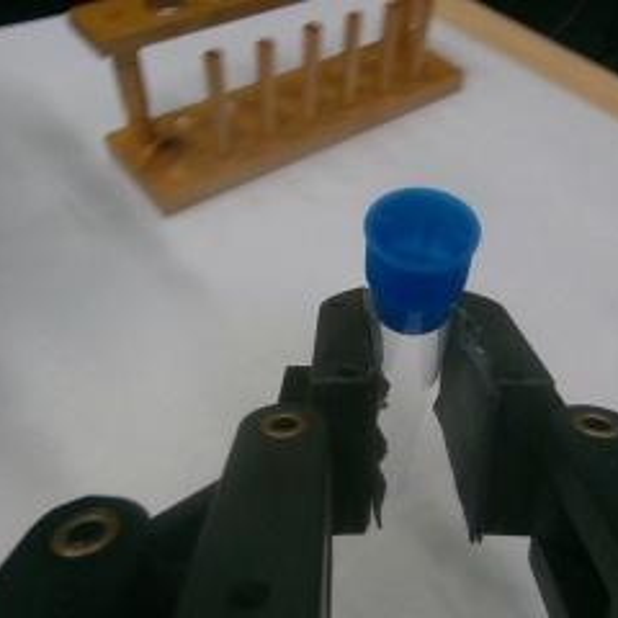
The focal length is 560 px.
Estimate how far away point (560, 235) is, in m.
0.319
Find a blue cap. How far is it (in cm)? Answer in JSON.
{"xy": [423, 230], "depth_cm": 6.9}
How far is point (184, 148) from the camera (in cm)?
31.7
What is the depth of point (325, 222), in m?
0.310
